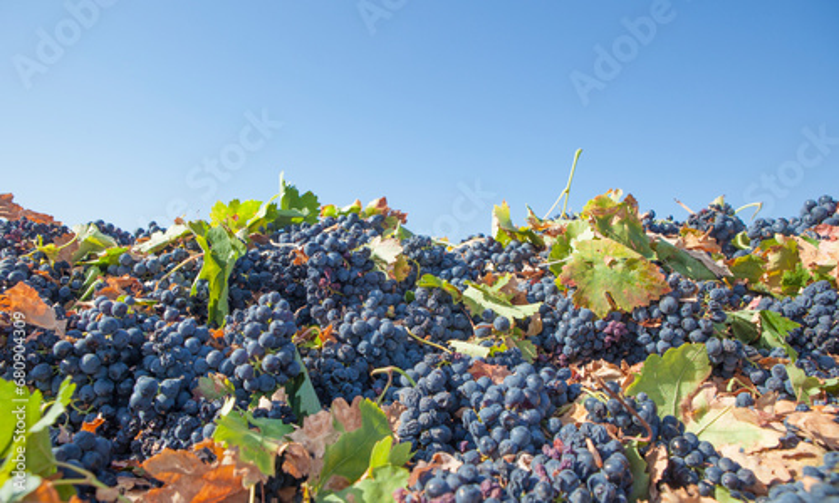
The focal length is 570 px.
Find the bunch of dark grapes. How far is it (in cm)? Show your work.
Location: (719, 225)
Endpoints: (698, 212), (735, 235)
Size in the image = sqrt((735 - 698)**2 + (235 - 212)**2) = 44 px
Actual size ~ 6.3 cm
Distance from the camera = focal length * actual size / size in the image = 570 * 6.3 / 44 = 81.6 cm
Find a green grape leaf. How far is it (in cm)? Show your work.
Location: (611, 277)
Endpoints: (562, 267), (668, 289)
Size in the image = sqrt((668 - 562)**2 + (289 - 267)**2) = 108 px
Actual size ~ 12.1 cm
Distance from the camera = focal length * actual size / size in the image = 570 * 12.1 / 108 = 63.9 cm
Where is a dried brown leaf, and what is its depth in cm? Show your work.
Location: (433, 465)
Endpoints: (408, 478), (455, 458)
Size in the image = sqrt((455 - 408)**2 + (478 - 458)**2) = 51 px
Actual size ~ 3.8 cm
Distance from the camera = focal length * actual size / size in the image = 570 * 3.8 / 51 = 42.5 cm
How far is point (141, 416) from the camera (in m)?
0.47
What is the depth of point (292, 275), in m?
0.65
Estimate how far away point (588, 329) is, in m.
0.62
